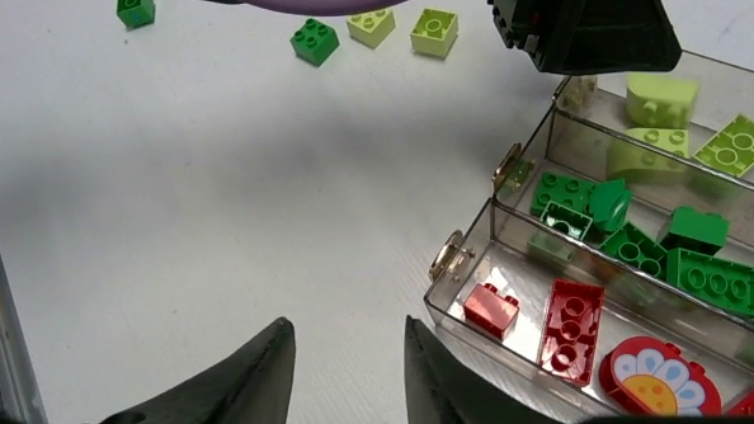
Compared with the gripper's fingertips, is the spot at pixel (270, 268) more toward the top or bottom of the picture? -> The spot at pixel (270, 268) is nearer the top of the picture than the gripper's fingertips.
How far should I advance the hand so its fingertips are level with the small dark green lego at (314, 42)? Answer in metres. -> About 0.37m along the axis.
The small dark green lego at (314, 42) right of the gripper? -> no
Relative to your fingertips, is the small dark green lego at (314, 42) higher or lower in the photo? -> In the photo, the small dark green lego at (314, 42) appears higher than the fingertips.
